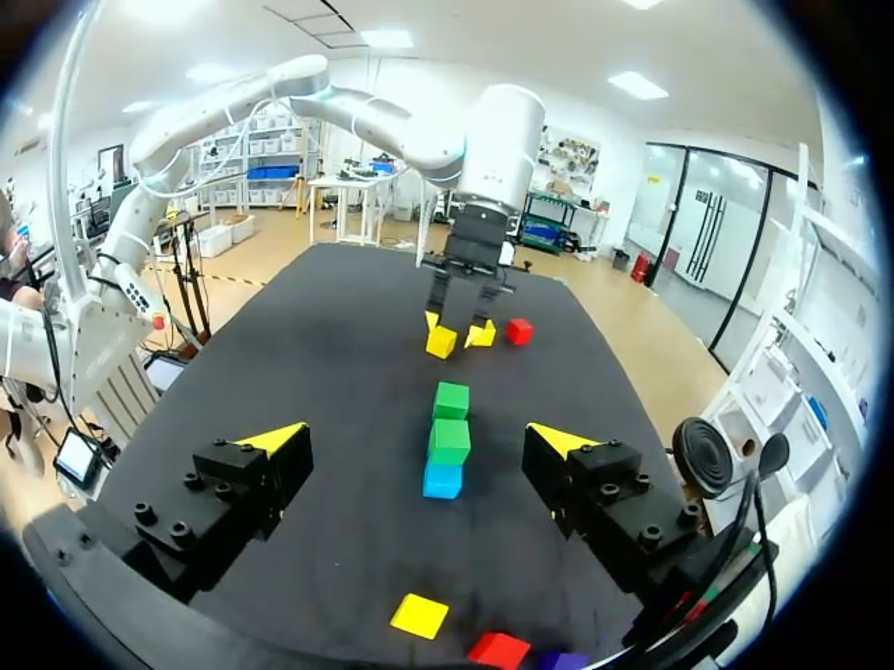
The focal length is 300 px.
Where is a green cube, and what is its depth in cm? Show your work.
Pixel: (449, 440)
Endpoints: (429, 441), (470, 441)
Size in pixels = 470 - 429 = 41 px
Actual size ≈ 3.4 cm
Depth = focal length × actual size / size in pixels = 300 × 3.4 / 41 = 24.9 cm
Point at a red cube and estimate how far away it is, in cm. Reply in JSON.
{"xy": [520, 331], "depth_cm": 45.5}
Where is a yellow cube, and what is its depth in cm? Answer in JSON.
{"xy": [442, 338], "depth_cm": 40.4}
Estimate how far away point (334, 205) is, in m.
3.742
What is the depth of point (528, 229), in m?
3.873
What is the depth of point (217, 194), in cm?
363.6
